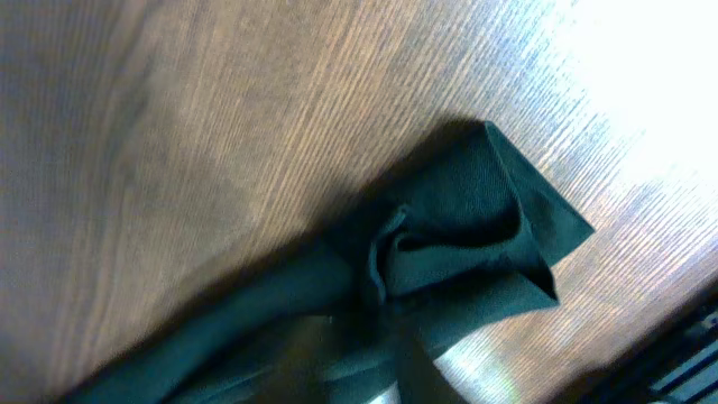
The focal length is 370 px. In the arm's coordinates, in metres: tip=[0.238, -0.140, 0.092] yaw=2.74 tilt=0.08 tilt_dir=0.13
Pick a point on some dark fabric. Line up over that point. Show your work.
Dark fabric: pixel (432, 262)
Spot straight below the gripper: (369, 180)
Offset right in the image ≈ 0.033 m
Offset up in the image ≈ -0.035 m
Image right, in the arm's axes = (cos(yaw), sin(yaw)) = (cos(2.74), sin(2.74)) = (-0.920, 0.391)
Image up, in the arm's axes = (-sin(yaw), cos(yaw)) = (-0.391, -0.920)
Move = offset right × image right + offset up × image up = 0.033 × (-0.920, 0.391) + (-0.035) × (-0.391, -0.920) = (-0.017, 0.045) m
Goal = tip + move = (0.238, -0.140) + (-0.017, 0.045) = (0.221, -0.095) m
Distance to move = √((-0.017)² + 0.045²) = 0.048 m
Lined up to begin with (within 0.02 m)? 0.048 ≥ 0.02, so no
